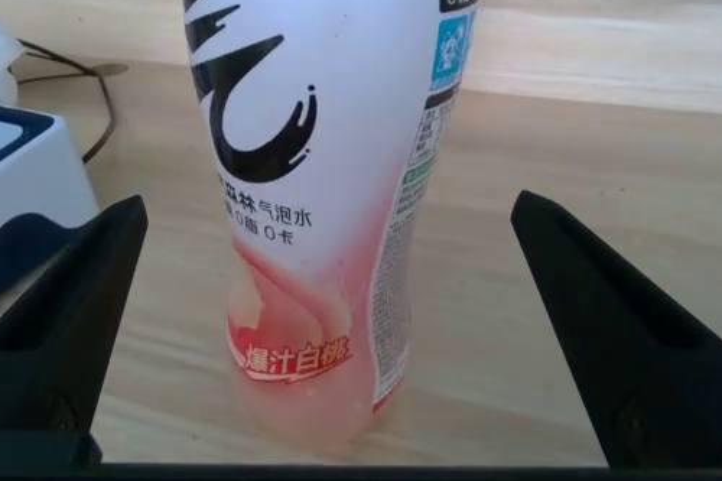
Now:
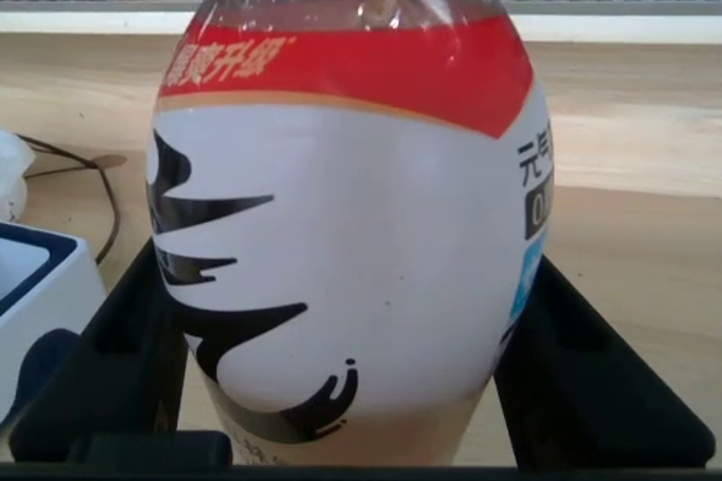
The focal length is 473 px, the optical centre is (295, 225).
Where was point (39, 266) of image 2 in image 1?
[11, 141]
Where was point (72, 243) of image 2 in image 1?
[49, 120]
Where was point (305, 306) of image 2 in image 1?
moved
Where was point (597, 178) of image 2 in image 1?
[648, 92]
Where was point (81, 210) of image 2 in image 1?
[75, 114]
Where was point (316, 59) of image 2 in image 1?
out of view
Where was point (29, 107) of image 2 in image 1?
[26, 10]
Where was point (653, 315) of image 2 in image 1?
[712, 229]
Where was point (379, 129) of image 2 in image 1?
out of view
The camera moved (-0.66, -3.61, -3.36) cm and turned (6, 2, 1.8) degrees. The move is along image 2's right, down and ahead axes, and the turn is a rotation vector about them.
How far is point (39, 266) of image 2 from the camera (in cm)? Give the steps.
Match in image 1: (11, 141)
Lens distortion: small
Without the rotation = (11, 141) rotated by (-6, -2, -1.8) degrees = (-10, 199)
Shift in y = 199 - 266 = -67 px
Pixels from centre = 199 - 225 = -26 px
Depth = (focal length × move down - pixels from centre × move ahead) / shift = (473 × (-3.61) - (-26) × (-3.36)) / (-67) = (-1707.53 - 87.36) / (-67) = -1794.89 / (-67) = 26.8 cm
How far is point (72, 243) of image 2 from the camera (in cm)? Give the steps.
Match in image 1: (49, 120)
Lens distortion: small
Without the rotation = (49, 120) rotated by (-6, -2, -1.8) degrees = (30, 177)
Shift in y = 177 - 243 = -66 px
Pixels from centre = 177 - 225 = -48 px
Depth = (focal length × move down - pixels from centre × move ahead) / shift = (473 × (-3.61) - (-48) × (-3.36)) / (-66) = (-1707.53 - 161.28) / (-66) = -1868.81 / (-66) = 28.3 cm
